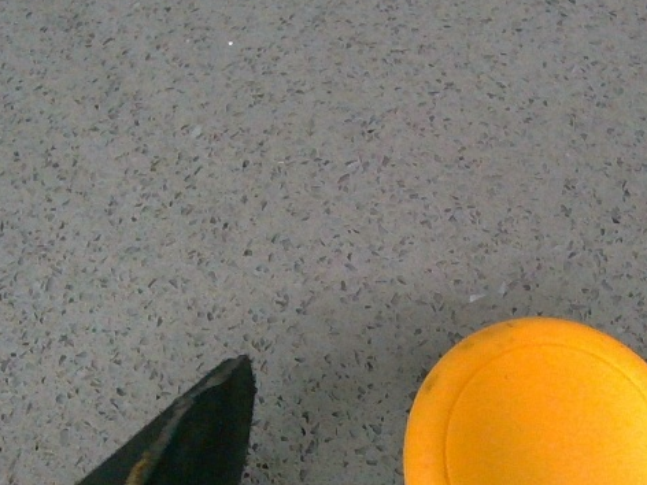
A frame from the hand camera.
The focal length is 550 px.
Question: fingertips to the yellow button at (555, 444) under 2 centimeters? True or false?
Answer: False

